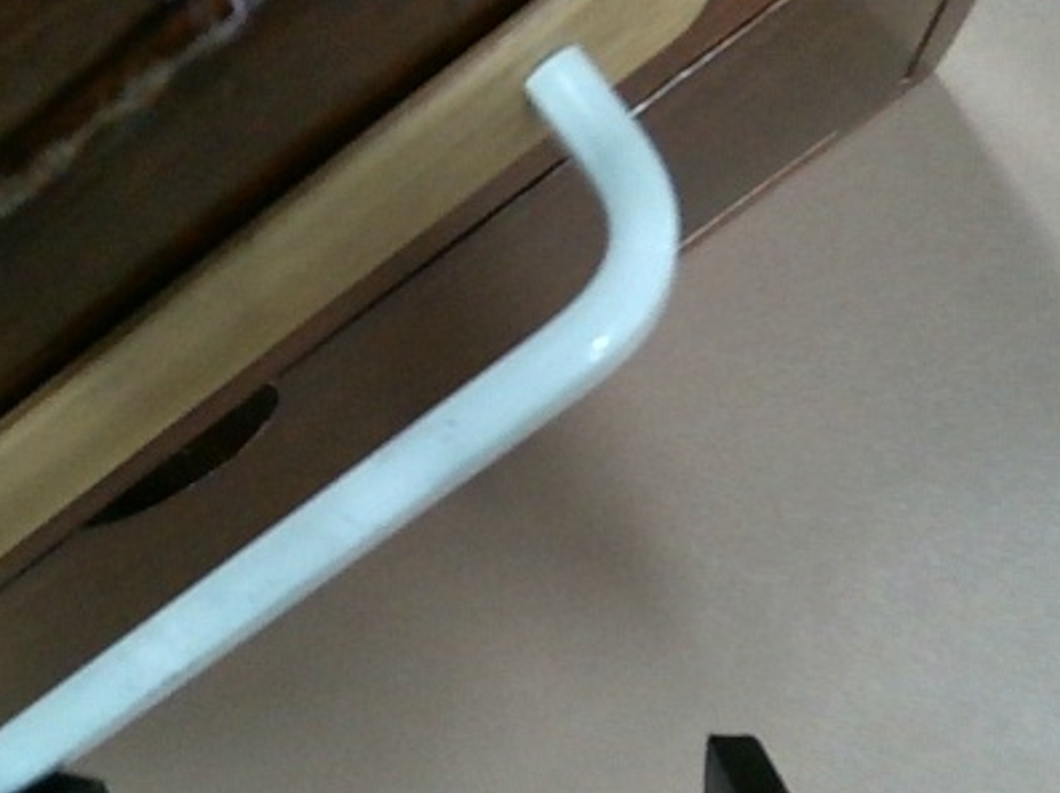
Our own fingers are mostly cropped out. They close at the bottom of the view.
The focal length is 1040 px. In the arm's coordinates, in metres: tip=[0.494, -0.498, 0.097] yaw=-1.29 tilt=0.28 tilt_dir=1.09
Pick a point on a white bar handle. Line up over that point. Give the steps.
White bar handle: at (407, 481)
Going straight down, the gripper lands at: (507, 682)
Offset right in the picture ~ 0.017 m, after correcting for the viewing angle (in raw pixels, the point is left of the landing spot)
Offset up in the picture ~ 0.047 m
Picture right, in the arm's axes = (cos(yaw), sin(yaw)) = (cos(-1.29), sin(-1.29)) = (0.277, -0.961)
Picture up, in the arm's axes = (-sin(yaw), cos(yaw)) = (0.961, 0.277)
Move = offset right * picture right + offset up * picture up = 0.017 * (0.277, -0.961) + 0.047 * (0.961, 0.277) = (0.050, -0.003) m
Goal = tip + move = (0.494, -0.498) + (0.050, -0.003) = (0.544, -0.501) m
Length of the move = sqrt(0.050**2 + (-0.003)**2) = 0.050 m
Lined up before moving (within 0.02 m)? 0.050 >= 0.02, so no
